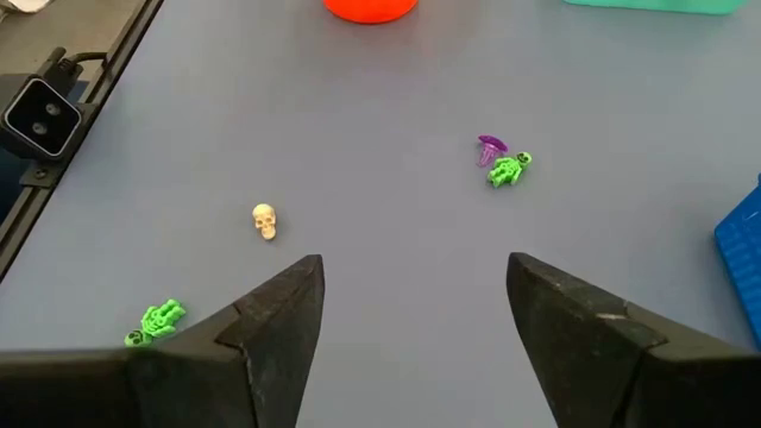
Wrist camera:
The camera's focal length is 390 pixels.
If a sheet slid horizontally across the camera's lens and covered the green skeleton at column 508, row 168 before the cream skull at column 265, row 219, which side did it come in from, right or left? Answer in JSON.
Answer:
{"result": "right"}
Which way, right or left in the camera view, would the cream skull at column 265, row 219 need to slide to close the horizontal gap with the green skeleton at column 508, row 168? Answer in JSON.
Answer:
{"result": "right"}
